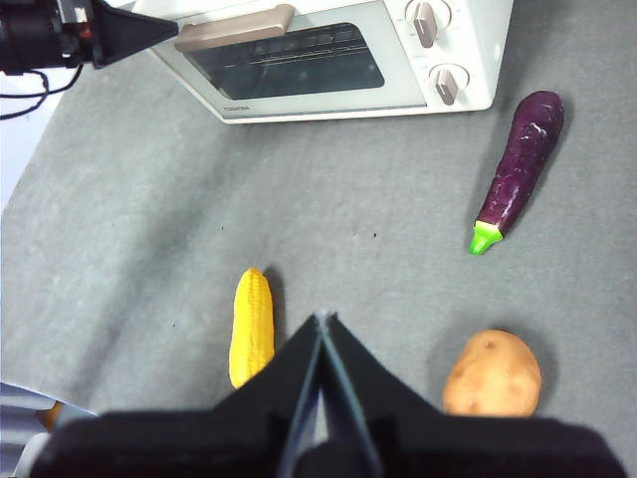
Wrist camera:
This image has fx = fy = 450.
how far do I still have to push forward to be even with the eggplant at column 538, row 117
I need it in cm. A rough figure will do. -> 31 centimetres
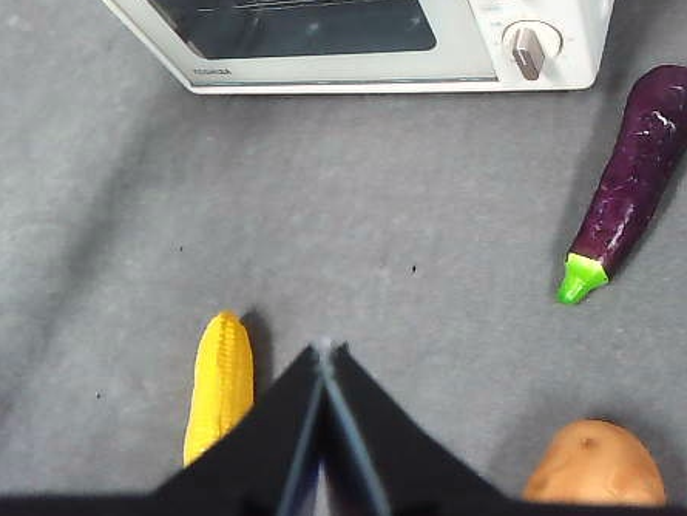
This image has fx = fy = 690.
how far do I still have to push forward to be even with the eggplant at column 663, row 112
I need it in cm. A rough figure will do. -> 31 centimetres
